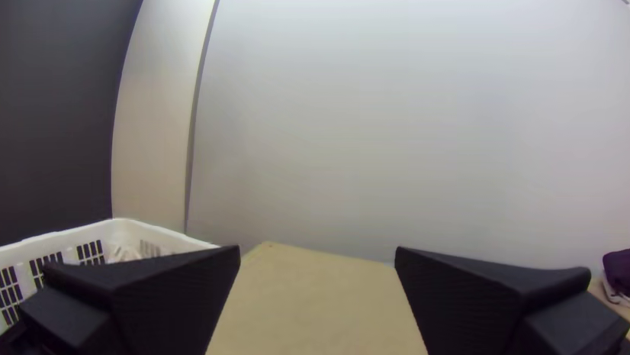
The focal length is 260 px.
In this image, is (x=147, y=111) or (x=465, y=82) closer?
(x=465, y=82)

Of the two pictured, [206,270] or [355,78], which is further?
[355,78]

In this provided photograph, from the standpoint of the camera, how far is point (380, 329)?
0.302m

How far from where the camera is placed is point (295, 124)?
0.703 metres

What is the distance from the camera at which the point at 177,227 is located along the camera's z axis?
0.839 m

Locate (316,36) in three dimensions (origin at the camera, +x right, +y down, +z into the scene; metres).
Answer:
(0.005, -0.401, 0.672)

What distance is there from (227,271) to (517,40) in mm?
875

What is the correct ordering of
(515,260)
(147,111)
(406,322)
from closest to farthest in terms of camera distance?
1. (406,322)
2. (515,260)
3. (147,111)

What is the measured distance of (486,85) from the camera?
1.853 feet

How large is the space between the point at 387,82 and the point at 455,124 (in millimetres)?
205

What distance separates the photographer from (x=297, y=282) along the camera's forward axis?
0.422 metres

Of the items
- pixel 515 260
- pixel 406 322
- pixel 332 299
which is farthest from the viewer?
pixel 515 260

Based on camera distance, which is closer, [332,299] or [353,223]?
[332,299]

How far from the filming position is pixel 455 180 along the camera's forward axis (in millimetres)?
606

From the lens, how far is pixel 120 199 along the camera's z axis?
93.2 centimetres

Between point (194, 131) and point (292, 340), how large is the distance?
28.80 inches

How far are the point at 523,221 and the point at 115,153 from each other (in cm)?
153.6

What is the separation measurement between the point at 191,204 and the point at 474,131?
2.906ft

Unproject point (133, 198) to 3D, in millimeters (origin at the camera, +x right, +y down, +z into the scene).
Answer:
(-758, 82, 905)

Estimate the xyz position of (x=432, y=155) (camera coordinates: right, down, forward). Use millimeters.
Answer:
(297, -58, 617)

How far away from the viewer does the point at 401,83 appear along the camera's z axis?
0.625 meters

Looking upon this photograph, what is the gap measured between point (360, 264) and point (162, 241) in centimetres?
44.5

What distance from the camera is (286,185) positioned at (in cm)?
71.9
